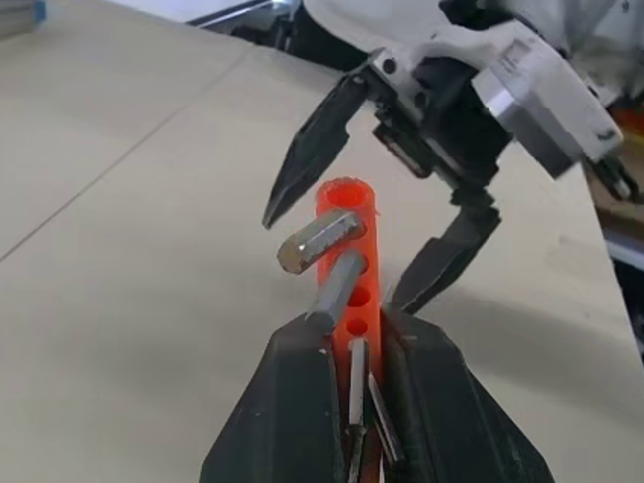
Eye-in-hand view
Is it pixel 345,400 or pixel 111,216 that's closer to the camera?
Pixel 345,400.

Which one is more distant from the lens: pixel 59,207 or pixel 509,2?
Pixel 59,207.

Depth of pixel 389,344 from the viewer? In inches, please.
3.3 inches.

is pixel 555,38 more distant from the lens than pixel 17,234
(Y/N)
N.

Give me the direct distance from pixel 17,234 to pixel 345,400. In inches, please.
12.0 inches.

